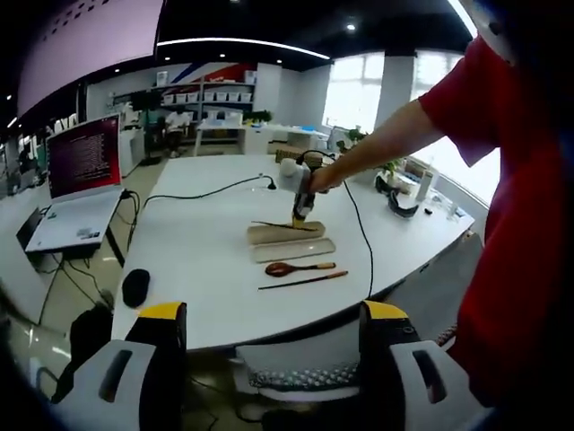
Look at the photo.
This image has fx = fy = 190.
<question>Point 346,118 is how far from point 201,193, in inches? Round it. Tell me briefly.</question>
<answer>~151 inches</answer>
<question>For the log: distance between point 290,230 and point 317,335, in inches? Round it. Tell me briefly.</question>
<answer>Best guess: 12 inches.</answer>
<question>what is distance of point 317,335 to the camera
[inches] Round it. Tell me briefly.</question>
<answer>It's roughly 12 inches from the lens.</answer>
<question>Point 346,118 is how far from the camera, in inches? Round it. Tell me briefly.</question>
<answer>I'd estimate 138 inches.</answer>
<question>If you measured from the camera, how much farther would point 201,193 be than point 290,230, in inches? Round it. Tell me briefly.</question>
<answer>It's 7 inches deeper.</answer>
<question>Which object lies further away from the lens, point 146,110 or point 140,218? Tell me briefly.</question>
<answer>Point 146,110, by depth.</answer>
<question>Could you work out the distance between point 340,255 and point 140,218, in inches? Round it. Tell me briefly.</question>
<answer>That's roughly 26 inches.</answer>
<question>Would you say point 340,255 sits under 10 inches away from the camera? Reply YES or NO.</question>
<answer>NO</answer>
